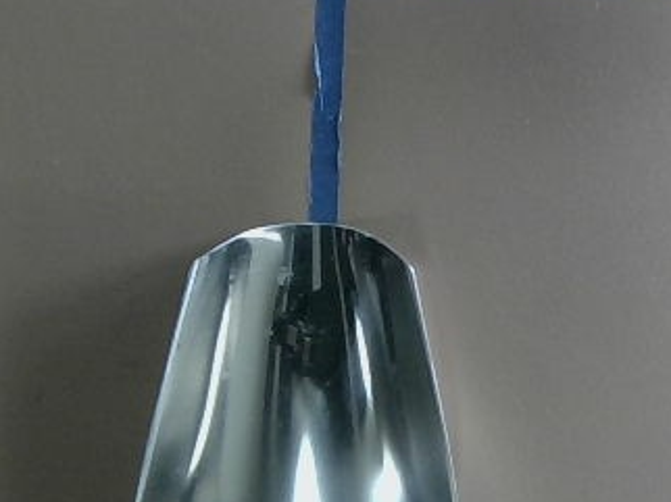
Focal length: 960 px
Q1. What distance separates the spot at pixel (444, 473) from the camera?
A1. approximately 309 millimetres

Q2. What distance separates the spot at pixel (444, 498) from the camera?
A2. approximately 306 millimetres

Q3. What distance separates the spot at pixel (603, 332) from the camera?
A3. approximately 321 millimetres

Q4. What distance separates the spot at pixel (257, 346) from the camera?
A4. approximately 314 millimetres

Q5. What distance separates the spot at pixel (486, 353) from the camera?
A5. approximately 326 millimetres

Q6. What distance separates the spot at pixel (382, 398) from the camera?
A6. approximately 314 millimetres

